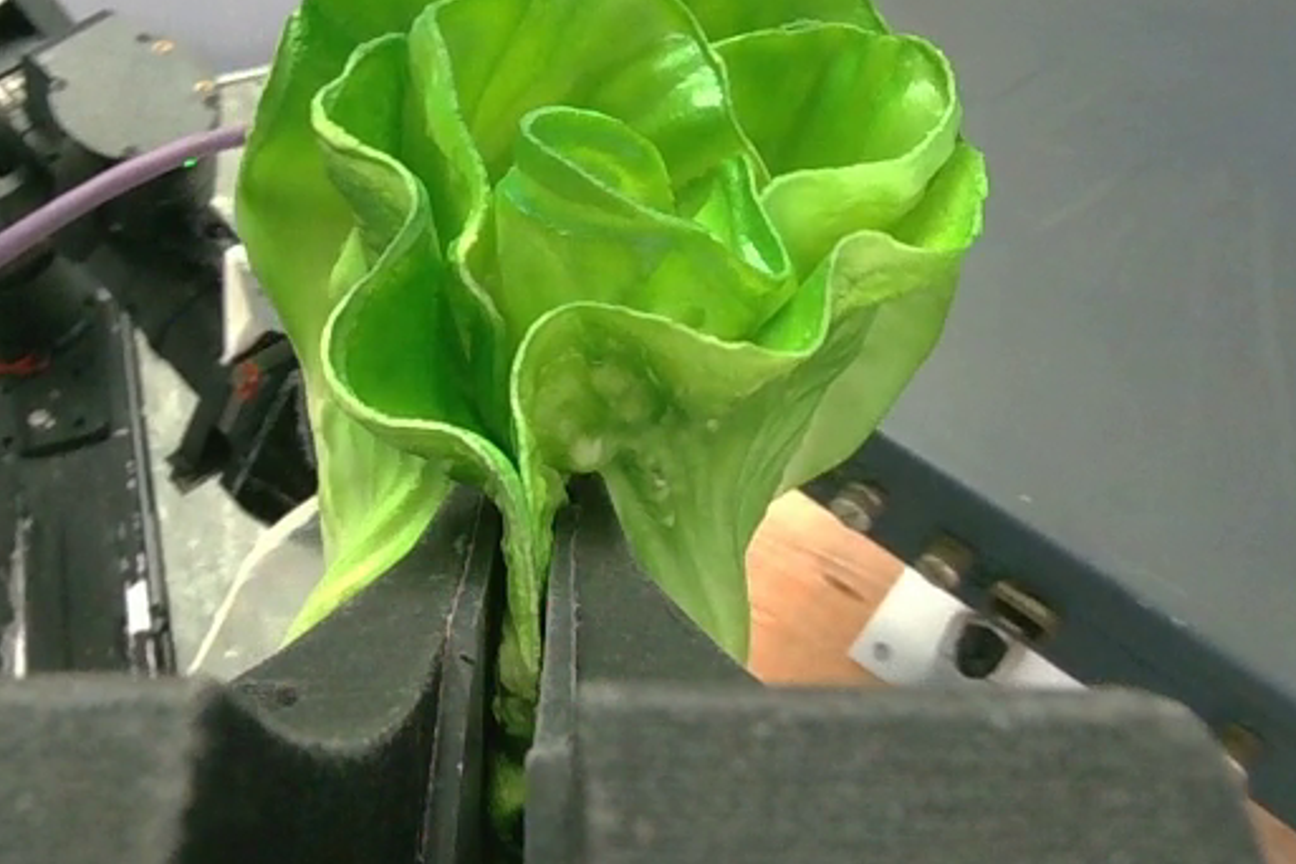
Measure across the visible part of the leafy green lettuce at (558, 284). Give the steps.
Actual size ≈ 8.7 cm
Opposite edges: (255, 125), (857, 441)
Apparent size = √((857 − 255)² + (441 − 125)²) = 680 px
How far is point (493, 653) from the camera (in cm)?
9.1
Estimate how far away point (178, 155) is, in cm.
37.9
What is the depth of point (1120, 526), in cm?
23.7
